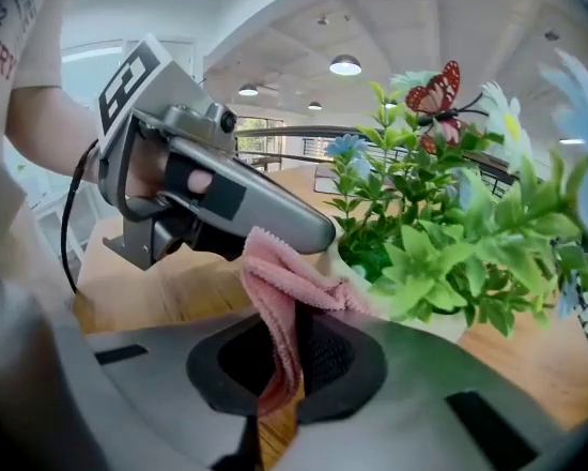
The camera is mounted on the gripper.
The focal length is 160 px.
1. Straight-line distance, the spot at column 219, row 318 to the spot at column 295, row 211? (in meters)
approximately 0.073 m
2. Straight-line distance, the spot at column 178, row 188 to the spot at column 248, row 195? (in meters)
approximately 0.047 m
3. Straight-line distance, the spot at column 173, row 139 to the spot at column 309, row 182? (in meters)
approximately 0.453 m
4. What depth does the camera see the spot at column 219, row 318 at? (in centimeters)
approximately 7.9 cm
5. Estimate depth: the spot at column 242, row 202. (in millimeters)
approximately 88 mm
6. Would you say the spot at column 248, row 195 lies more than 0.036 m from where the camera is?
yes
